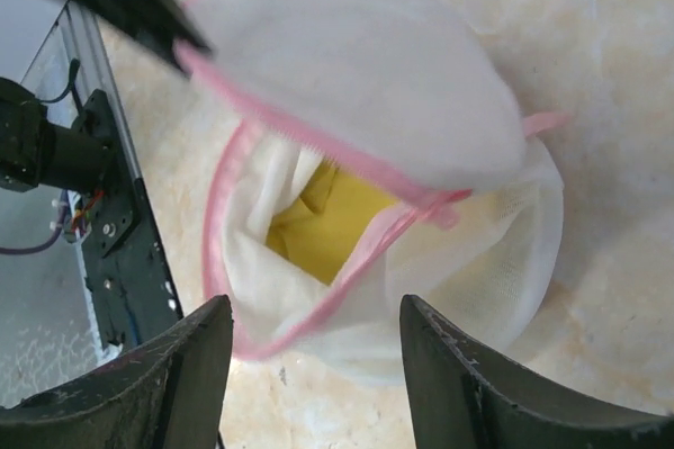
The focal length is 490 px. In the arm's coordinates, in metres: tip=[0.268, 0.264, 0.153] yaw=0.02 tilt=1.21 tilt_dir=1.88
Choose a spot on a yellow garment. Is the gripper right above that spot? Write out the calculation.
Yellow garment: pixel (316, 230)
Going straight down, the gripper lands at: (474, 327)
Gap right in the picture ≈ -0.075 m
Gap up in the picture ≈ 0.057 m
Picture right, in the arm's axes = (cos(yaw), sin(yaw)) = (cos(0.02), sin(0.02)) = (1.000, 0.020)
Picture up, in the arm's axes = (-sin(yaw), cos(yaw)) = (-0.020, 1.000)
Move = gap right × picture right + gap up × picture up = -0.075 × (1.000, 0.020) + 0.057 × (-0.020, 1.000) = (-0.076, 0.056) m
Target = tip + move = (0.268, 0.264) + (-0.076, 0.056) = (0.192, 0.320) m
Length of the move = √((-0.076)² + 0.056²) = 0.094 m
Lined up (within 0.02 m)? 0.094 ≥ 0.02, so no
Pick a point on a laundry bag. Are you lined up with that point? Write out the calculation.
Laundry bag: pixel (313, 66)
Going straight down, the gripper lands at: (474, 327)
Gap right in the picture ≈ 0.006 m (measured in the arm's xy plane; from this camera angle, the point appears left of the landing spot)
Gap up in the picture ≈ 0.074 m
Picture right, in the arm's axes = (cos(yaw), sin(yaw)) = (cos(0.02), sin(0.02)) = (1.000, 0.020)
Picture up, in the arm's axes = (-sin(yaw), cos(yaw)) = (-0.020, 1.000)
Move = gap right × picture right + gap up × picture up = 0.006 × (1.000, 0.020) + 0.074 × (-0.020, 1.000) = (0.005, 0.074) m
Target = tip + move = (0.268, 0.264) + (0.005, 0.074) = (0.273, 0.338) m
Length of the move = √(0.005² + 0.074²) = 0.074 m
Lined up (within 0.02 m)? 0.074 ≥ 0.02, so no
